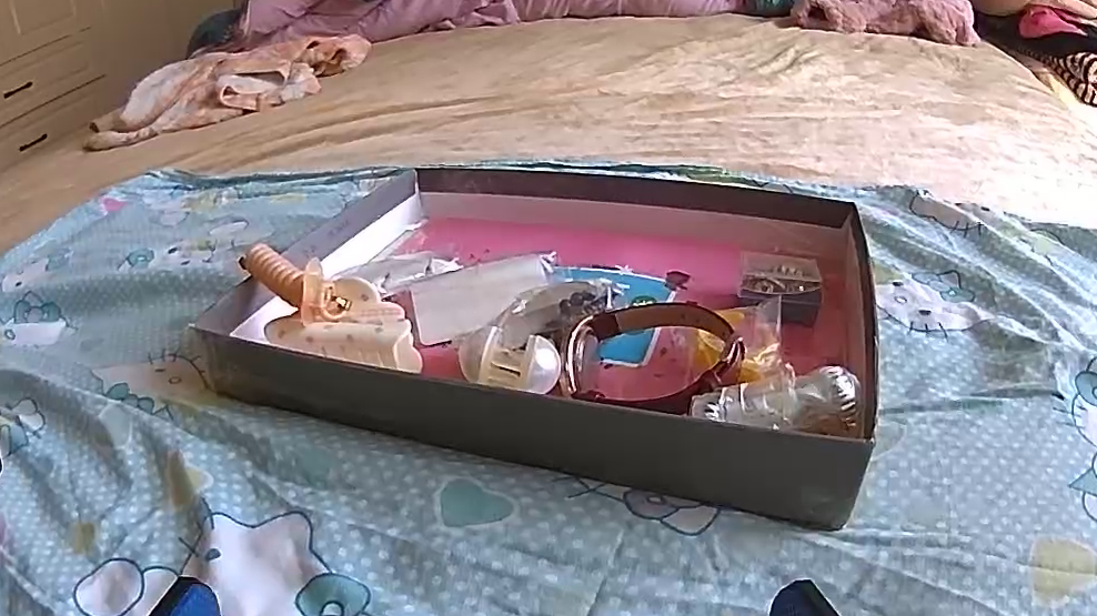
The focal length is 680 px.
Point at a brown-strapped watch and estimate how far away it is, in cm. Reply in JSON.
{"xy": [668, 313], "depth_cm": 27.9}
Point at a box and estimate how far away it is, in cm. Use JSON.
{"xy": [625, 222], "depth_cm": 42.0}
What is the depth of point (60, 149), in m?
1.10
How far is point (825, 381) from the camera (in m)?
0.23
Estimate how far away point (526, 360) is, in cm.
25.8
